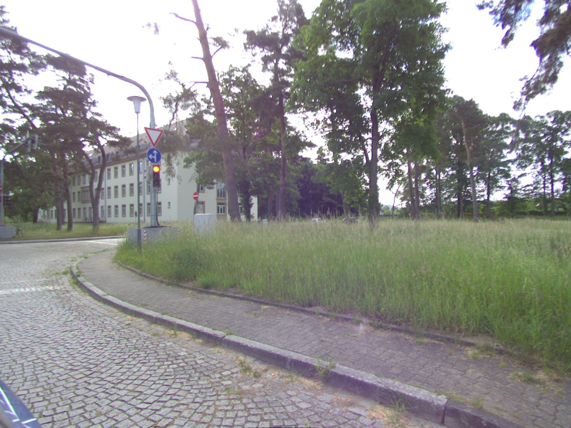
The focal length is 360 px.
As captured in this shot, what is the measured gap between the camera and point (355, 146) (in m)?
20.7

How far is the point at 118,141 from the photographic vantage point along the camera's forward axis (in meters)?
32.0

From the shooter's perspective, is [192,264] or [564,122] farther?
[564,122]

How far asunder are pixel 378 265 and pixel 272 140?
2722 cm

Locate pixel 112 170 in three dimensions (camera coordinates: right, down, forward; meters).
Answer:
(-32.11, -7.85, 65.90)

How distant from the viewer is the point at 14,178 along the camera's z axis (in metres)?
30.0

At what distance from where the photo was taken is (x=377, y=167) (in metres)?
21.1

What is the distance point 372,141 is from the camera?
21.0 metres

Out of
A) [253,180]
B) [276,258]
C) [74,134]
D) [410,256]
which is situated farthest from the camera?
[74,134]

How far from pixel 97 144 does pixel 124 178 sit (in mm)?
35135

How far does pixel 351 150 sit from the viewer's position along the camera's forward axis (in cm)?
2070

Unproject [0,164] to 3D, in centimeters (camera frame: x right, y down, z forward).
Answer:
(-2403, -406, 2984)

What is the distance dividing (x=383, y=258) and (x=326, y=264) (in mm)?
1051

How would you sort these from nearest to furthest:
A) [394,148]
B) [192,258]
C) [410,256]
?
[410,256]
[192,258]
[394,148]

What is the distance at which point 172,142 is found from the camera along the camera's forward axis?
17.6 m

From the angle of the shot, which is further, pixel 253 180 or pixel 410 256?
pixel 253 180

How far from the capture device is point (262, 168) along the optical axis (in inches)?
1245

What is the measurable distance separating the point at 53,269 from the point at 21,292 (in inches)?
171

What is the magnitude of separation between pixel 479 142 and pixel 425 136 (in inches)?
1122

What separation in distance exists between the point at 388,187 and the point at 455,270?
18.3 m

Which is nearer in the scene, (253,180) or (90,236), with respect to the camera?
(253,180)

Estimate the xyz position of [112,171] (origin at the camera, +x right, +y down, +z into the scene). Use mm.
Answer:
(-32130, -7663, 66028)

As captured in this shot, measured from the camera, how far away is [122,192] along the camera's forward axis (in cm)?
6402
